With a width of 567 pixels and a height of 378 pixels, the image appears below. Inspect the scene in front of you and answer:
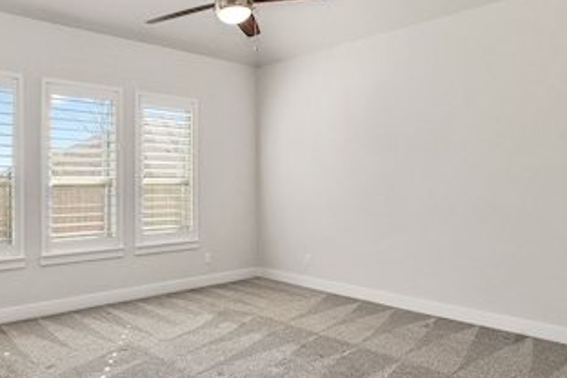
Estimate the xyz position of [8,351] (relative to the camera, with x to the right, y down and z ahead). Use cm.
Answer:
(-215, 128, 322)

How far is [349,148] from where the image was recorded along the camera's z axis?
5.64m

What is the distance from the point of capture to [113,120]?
4.78 m

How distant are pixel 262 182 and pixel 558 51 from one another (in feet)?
11.1

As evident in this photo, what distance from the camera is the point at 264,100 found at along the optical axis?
6461 millimetres

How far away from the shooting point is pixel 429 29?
5.06 meters

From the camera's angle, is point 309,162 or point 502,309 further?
point 309,162

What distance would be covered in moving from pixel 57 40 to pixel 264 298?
3542 millimetres

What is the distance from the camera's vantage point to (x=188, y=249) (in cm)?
559

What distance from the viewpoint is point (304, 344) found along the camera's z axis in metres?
3.93

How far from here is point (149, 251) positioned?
16.9 ft

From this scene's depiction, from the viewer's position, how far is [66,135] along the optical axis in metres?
4.34

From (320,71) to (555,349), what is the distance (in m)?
3.56

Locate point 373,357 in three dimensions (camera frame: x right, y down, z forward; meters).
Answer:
(0.63, 1.28, 3.77)

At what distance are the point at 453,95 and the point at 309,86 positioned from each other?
168 centimetres

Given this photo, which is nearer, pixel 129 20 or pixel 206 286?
pixel 129 20

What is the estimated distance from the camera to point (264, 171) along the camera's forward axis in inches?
254

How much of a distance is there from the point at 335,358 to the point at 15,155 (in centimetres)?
328

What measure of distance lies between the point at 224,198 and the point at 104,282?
2001 millimetres

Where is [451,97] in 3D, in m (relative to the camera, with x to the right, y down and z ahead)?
(1.52, -0.88, 4.97)

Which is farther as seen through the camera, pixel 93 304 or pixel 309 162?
pixel 309 162
